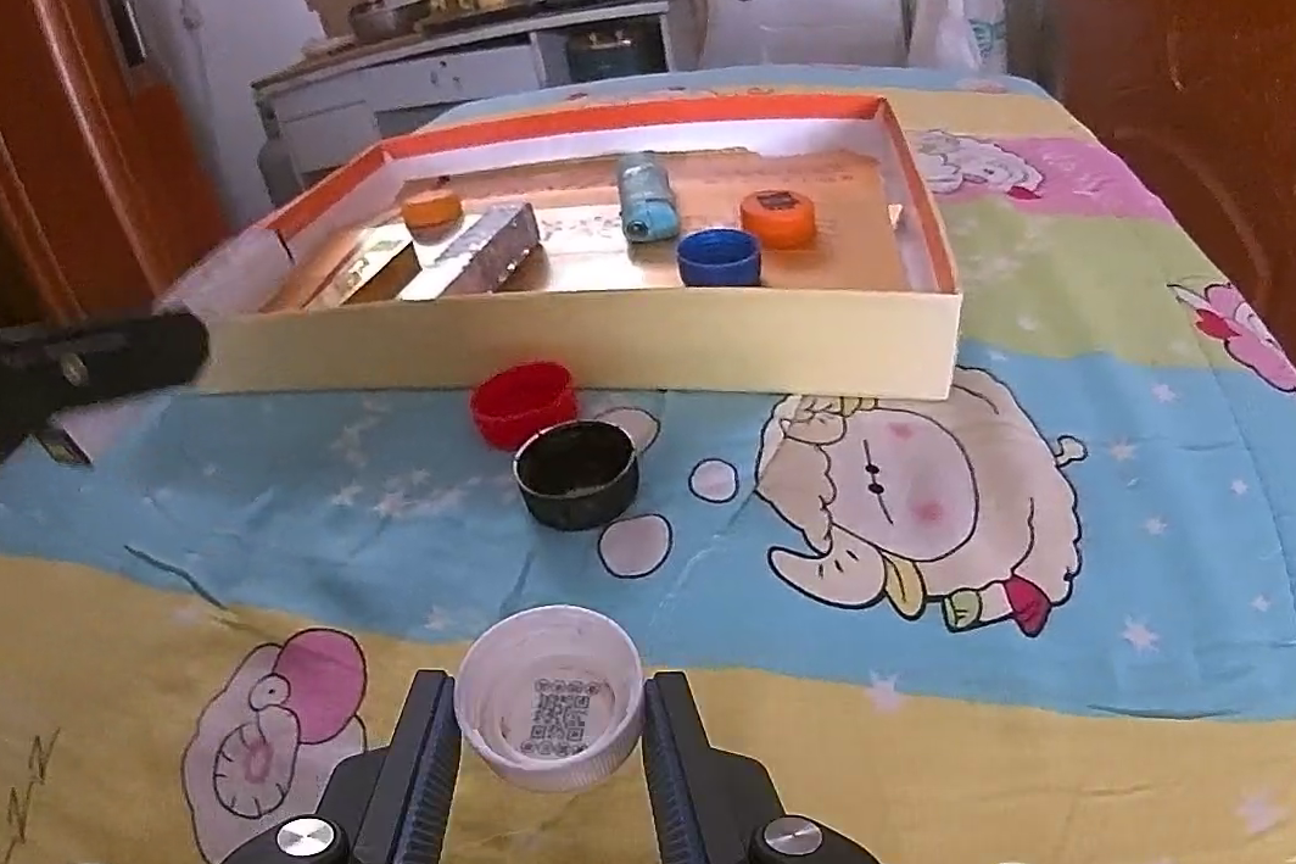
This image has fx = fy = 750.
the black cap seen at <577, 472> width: 3.0 cm.
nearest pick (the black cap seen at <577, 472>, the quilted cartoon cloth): The quilted cartoon cloth.
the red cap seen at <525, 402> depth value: 22.2 cm.
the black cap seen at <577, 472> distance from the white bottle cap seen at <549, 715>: 8.0 cm.
